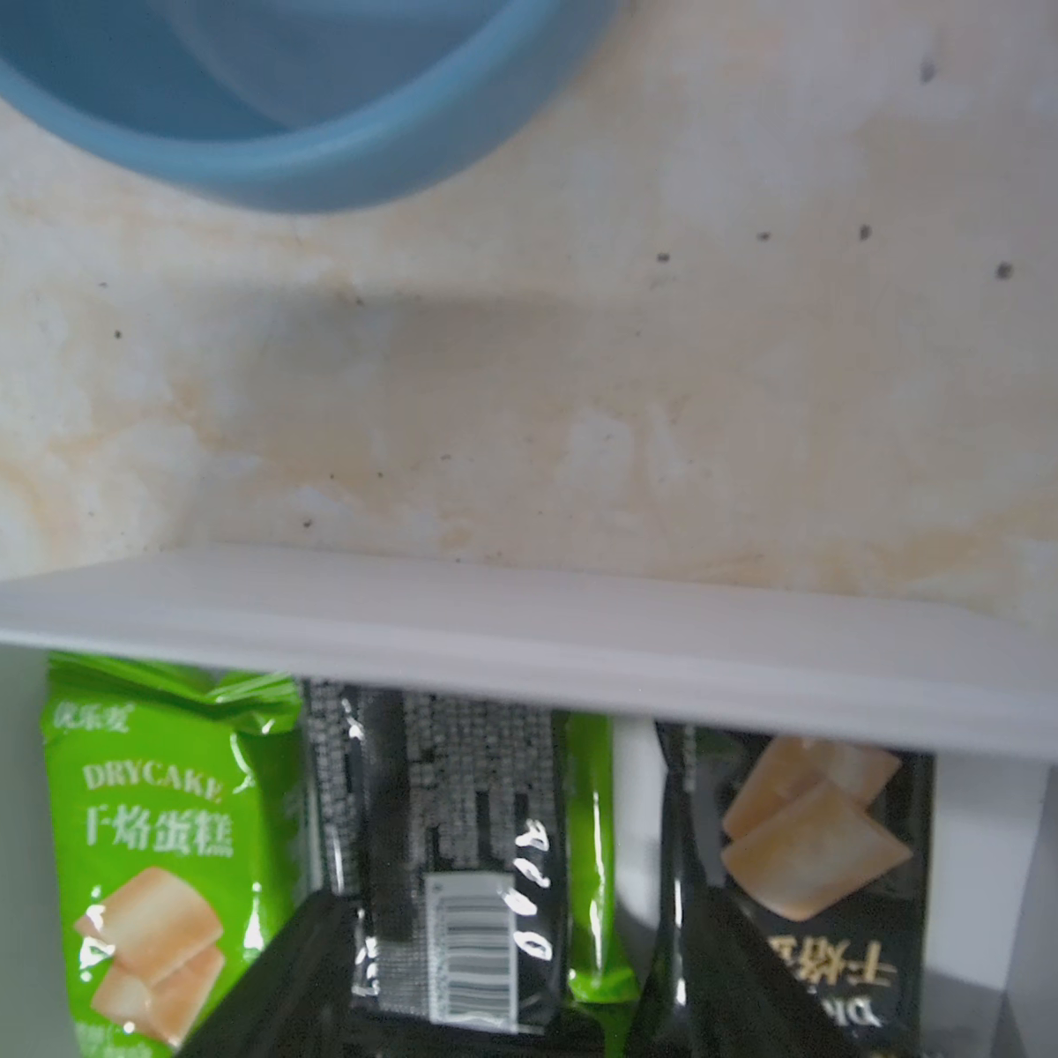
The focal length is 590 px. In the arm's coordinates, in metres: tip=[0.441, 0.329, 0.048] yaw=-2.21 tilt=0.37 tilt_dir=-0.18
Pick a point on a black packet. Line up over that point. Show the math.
Black packet: pixel (465, 823)
Going straight down, the gripper lands at: (526, 880)
Gap right in the image ≈ -0.010 m
Gap up in the image ≈ 0.009 m
Image right, in the arm's axes = (cos(yaw), sin(yaw)) = (cos(-2.21), sin(-2.21)) = (-0.597, -0.803)
Image up, in the arm's axes = (-sin(yaw), cos(yaw)) = (0.803, -0.597)
Move = gap right × image right + gap up × image up = -0.010 × (-0.597, -0.803) + 0.009 × (0.803, -0.597) = (0.013, 0.003) m
Target = tip + move = (0.441, 0.329) + (0.013, 0.003) = (0.454, 0.332) m
Distance to move = √(0.013² + 0.003²) = 0.013 m
Lined up already (within 0.02 m)? 0.013 < 0.02, so yes
